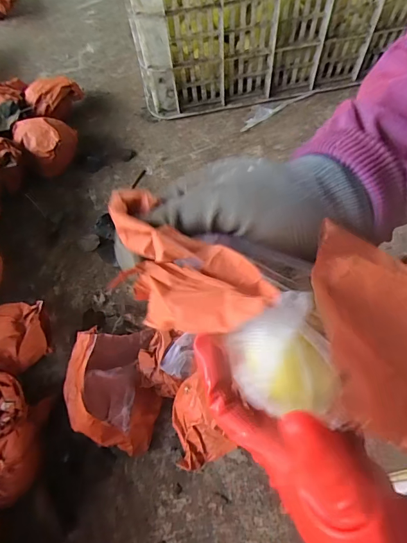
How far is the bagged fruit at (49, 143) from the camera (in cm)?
62.2
